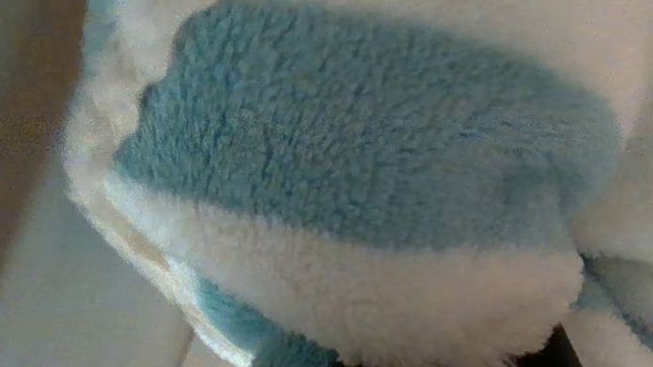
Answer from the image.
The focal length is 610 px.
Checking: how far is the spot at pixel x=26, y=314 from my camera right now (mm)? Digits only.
166
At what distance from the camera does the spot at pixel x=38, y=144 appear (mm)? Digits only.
156
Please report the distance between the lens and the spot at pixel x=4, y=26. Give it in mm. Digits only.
143
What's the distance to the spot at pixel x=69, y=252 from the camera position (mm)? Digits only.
173
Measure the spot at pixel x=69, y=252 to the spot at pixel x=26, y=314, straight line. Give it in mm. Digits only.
19
